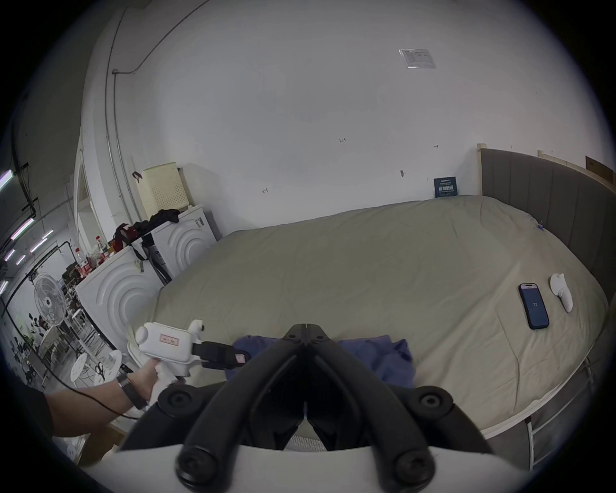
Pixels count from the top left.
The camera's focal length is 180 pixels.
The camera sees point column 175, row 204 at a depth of 51.1 inches.
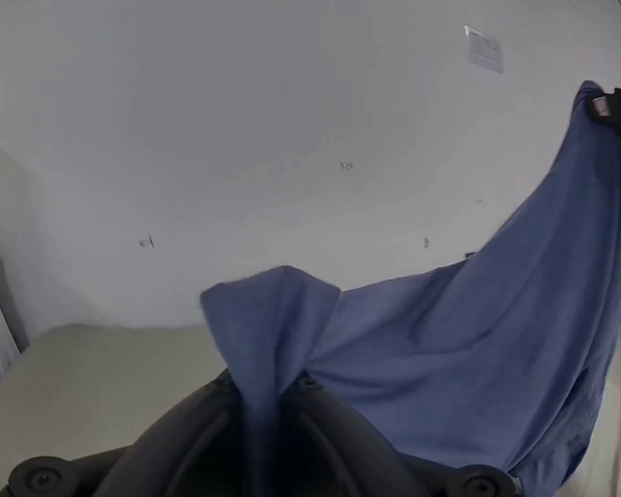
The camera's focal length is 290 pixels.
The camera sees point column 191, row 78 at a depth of 27.5 inches.
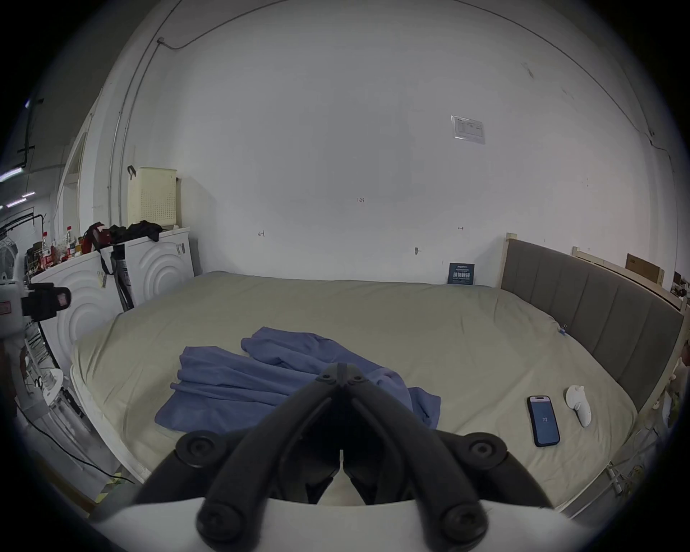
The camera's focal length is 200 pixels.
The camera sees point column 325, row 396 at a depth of 3.0 inches.
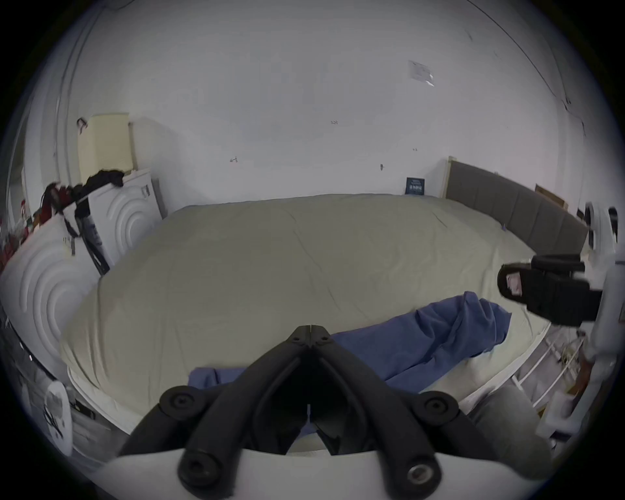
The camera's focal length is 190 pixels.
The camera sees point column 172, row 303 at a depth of 14.3 inches.
